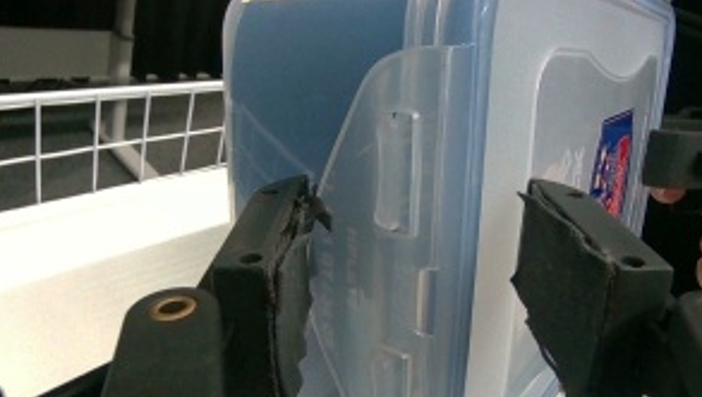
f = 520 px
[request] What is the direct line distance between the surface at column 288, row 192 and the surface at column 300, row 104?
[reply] Close to 37 mm.
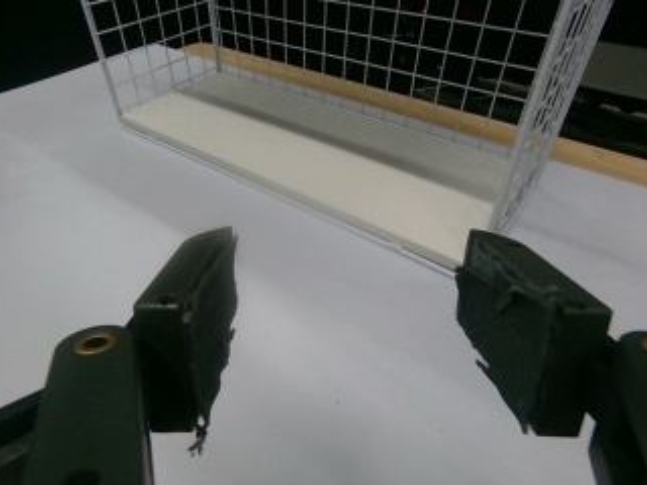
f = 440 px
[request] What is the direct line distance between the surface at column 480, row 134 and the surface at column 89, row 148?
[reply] Close to 405 mm.
